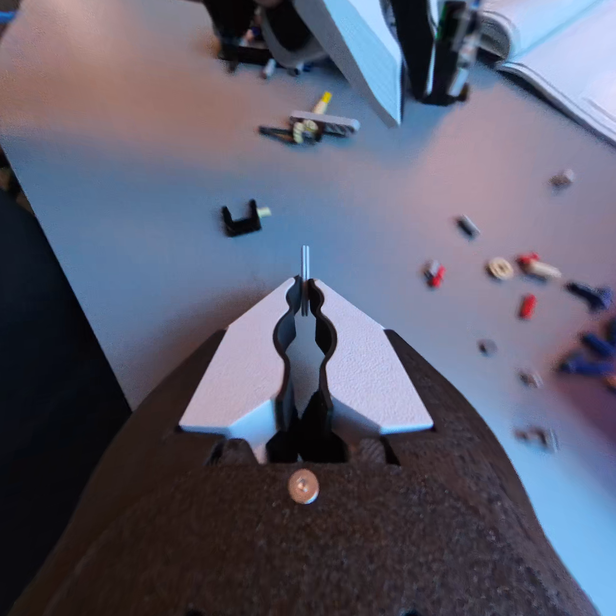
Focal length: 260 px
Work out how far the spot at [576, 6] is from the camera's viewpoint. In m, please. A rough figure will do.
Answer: I'd estimate 0.21 m.
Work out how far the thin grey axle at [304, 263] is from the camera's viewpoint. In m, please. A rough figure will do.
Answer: I'd estimate 0.15 m.
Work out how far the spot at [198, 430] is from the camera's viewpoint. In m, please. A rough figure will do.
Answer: I'd estimate 0.06 m.
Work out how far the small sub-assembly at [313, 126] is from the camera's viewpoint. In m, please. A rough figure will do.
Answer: I'd estimate 0.20 m.
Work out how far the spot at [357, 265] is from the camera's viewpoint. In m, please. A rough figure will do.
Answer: I'd estimate 0.17 m.
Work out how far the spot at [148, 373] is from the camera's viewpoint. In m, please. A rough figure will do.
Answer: I'd estimate 0.16 m.
